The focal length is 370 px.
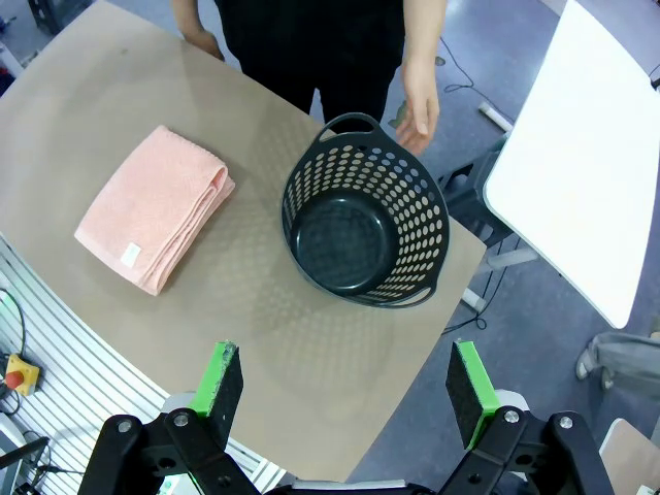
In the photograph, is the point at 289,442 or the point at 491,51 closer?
the point at 289,442

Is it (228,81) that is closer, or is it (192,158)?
(192,158)

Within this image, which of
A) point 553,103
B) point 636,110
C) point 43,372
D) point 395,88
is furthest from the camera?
point 395,88

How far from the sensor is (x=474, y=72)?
194.9 cm

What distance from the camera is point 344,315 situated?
678 mm

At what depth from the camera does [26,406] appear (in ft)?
2.118

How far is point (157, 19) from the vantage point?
1.671 meters

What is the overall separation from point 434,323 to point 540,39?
2660 millimetres

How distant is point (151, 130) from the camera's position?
675mm

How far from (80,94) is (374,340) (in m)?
0.840

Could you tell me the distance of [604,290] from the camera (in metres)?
0.813

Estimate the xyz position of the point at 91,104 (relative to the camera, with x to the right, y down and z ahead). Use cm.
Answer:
(-53.4, -33.0, 66.1)

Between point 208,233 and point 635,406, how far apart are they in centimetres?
280.3

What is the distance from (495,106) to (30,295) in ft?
7.593

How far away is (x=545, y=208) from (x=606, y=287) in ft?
0.991

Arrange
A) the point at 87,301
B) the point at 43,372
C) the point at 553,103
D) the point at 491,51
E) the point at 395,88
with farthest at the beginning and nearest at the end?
the point at 491,51, the point at 395,88, the point at 553,103, the point at 43,372, the point at 87,301

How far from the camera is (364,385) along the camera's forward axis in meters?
0.662

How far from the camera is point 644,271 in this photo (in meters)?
1.936

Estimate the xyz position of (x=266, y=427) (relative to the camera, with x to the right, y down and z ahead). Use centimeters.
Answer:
(-11.7, 31.6, 61.8)

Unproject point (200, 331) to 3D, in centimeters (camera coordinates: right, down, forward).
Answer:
(-23.4, 14.1, 62.9)

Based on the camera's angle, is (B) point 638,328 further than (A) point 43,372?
Yes

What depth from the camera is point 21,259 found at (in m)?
0.705

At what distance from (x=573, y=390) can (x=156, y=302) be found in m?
2.138
